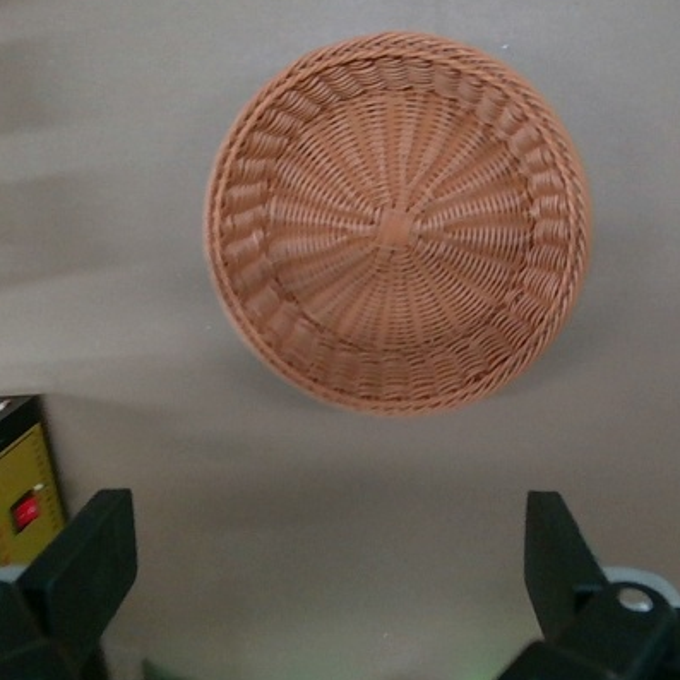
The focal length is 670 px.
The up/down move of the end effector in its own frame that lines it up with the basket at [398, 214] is 1.9 inches up.
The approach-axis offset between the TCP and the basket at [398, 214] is 15.4 inches.
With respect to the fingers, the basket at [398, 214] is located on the right.
